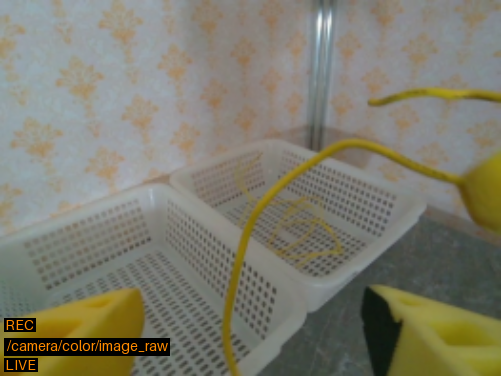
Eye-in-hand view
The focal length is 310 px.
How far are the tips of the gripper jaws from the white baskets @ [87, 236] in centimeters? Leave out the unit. 44.2
